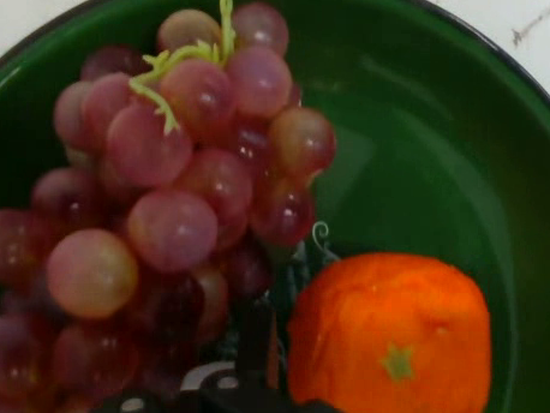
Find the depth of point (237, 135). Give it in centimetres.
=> It's about 20.1 centimetres away.
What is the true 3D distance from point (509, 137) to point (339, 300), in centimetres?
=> Best guess: 8.4 centimetres.
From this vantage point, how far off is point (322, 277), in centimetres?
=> About 21.2 centimetres.
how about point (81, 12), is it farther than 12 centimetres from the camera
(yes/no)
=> Yes.
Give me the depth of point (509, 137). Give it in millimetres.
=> Estimated at 233 millimetres.
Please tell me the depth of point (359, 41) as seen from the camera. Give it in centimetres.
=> It's about 23.8 centimetres away.
